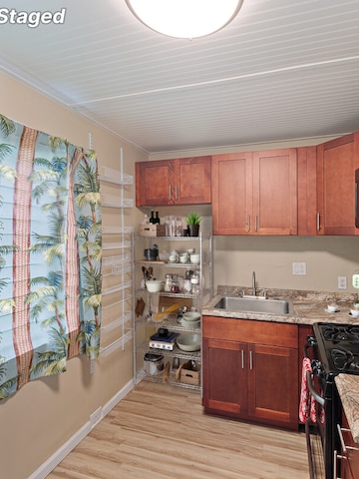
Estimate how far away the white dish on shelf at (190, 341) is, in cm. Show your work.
Edges: (176, 342), (201, 342)
True size: about 26.0 cm
Apparent size = 201 - 176 = 25 px
Focal length: about 270 px
Distance from the camera = focal length * true size / apparent size = 270 * 26.0 / 25 = 280.8 cm
